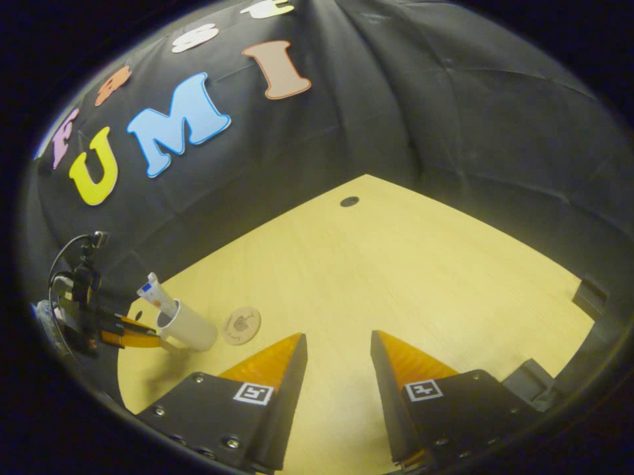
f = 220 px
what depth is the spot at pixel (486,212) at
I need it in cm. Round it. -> 48
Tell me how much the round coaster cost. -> Can't tell from the photo.
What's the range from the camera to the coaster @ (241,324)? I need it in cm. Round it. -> 35
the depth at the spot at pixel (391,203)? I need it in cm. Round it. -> 50
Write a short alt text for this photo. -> A wide-angle view of a gripper over a light wooden table, with colourful letters on a black curtain behind it.
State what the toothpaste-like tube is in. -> The tube is in the light-coloured cup.
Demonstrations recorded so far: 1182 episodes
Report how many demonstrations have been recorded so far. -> 1182 episodes
